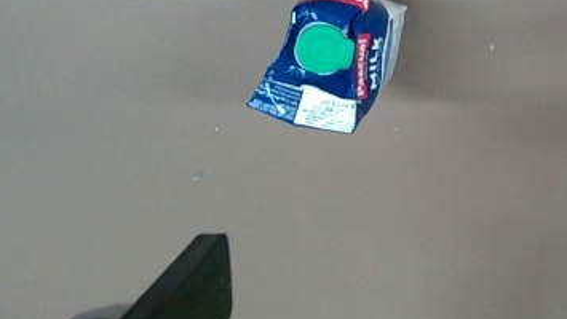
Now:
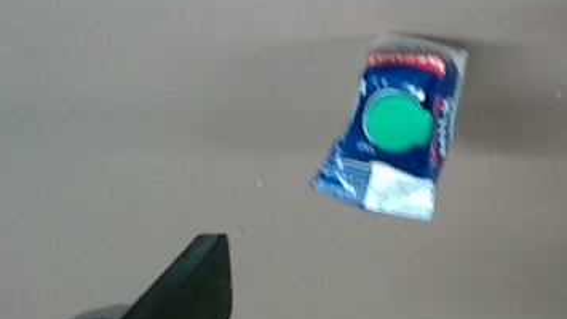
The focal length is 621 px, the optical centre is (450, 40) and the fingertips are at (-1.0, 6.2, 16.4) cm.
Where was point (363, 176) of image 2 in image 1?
[294, 98]
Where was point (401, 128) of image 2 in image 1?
[327, 54]
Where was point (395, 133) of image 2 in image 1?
[322, 58]
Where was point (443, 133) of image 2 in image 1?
[374, 69]
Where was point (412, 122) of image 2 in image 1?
[337, 49]
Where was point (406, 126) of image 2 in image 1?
[332, 53]
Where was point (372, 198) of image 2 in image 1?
[302, 115]
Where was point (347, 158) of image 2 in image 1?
[280, 82]
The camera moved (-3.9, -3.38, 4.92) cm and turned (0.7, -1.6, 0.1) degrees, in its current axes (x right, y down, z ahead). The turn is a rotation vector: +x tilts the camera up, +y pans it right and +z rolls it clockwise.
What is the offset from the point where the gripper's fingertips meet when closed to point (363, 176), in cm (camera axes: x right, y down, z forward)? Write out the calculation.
In image 1: (294, 98)
Lens distortion: small
Corrected for the turn = (294, 98) rotated by (-0.7, 1.6, -0.1) degrees = (312, 106)
Shift in y = 106 − 176 = -70 px
Pixels from centre = 106 − 40 = 66 px
Depth = (focal length × move down − pixels from centre × move ahead) / shift = (621 × (-3.38) − 66 × 4.92) / (-70) = (-2098.98 − 324.72) / (-70) = -2423.7 / (-70) = 34.6 cm
Right of the camera = (x − centre x) × depth / focal length = (363 − 450) × 34.6 / 621 = -4.8 cm
Down from the camera = (y − centre y) × depth / focal length = (176 − 40) × 34.6 / 621 = 7.6 cm
Offset = (right, down, depth) − fingertips = (-4.8, 7.6, 34.6) − (-1.0, 6.2, 16.4) = (-3.8, 1.4, 18.2) cm
Between the fingers? no
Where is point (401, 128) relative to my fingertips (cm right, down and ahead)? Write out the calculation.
In image 1: (327, 54)
Lens distortion: small
Corrected for the turn = (327, 54) rotated by (-0.7, 1.6, -0.1) degrees = (345, 62)
Shift in y = 62 − 128 = -66 px
Pixels from centre = 62 − 40 = 22 px
Depth = (focal length × move down − pixels from centre × move ahead) / shift = (621 × (-3.38) − 22 × 4.92) / (-66) = (-2098.98 − 108.24) / (-66) = -2207.22 / (-66) = 33.4 cm
Right of the camera = (x − centre x) × depth / focal length = (401 − 450) × 33.4 / 621 = -2.6 cm
Down from the camera = (y − centre y) × depth / focal length = (128 − 40) × 33.4 / 621 = 4.7 cm
Offset = (right, down, depth) − fingertips = (-2.6, 4.7, 33.4) − (-1.0, 6.2, 16.4) = (-1.6, -1.5, 17.0) cm
Between the fingers? no
